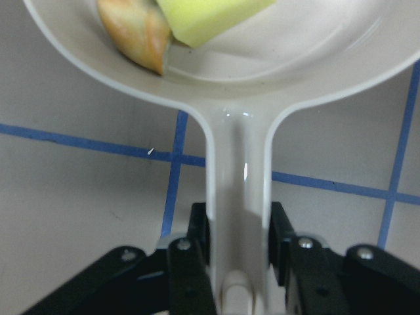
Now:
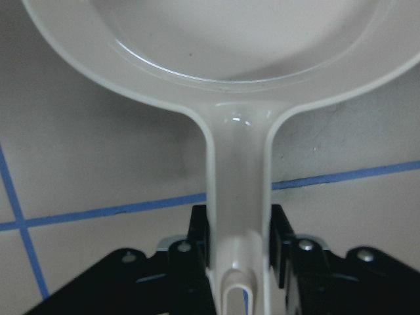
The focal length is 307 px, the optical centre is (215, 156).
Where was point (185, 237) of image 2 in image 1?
on the gripper
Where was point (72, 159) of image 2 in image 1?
[21, 67]
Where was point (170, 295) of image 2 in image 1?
on the gripper
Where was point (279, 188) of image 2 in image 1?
hidden
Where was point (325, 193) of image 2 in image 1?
hidden
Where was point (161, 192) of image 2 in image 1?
[100, 133]
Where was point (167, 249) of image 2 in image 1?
on the gripper
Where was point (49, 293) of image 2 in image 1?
out of view
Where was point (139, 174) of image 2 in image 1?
[84, 106]
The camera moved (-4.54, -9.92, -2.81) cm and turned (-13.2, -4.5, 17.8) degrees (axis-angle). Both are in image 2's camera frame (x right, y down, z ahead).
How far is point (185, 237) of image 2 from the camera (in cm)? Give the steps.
In image 1: it moves with the camera, so can't triangulate
Estimated depth ~ 11.5 cm
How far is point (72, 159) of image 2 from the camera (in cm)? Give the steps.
In image 1: (21, 67)
Lens distortion: small
Without the rotation = (21, 67) rotated by (13.2, 4.5, -17.8) degrees = (12, 56)
Shift in y = 56 - 159 = -103 px
Pixels from centre = 56 - 156 = -100 px
Depth = (focal length * move down - pixels from centre * move ahead) / shift = (307 * (-9.92) - (-100) * (-2.81)) / (-103) = (-3045.44 - 281) / (-103) = -3326.44 / (-103) = 32.3 cm
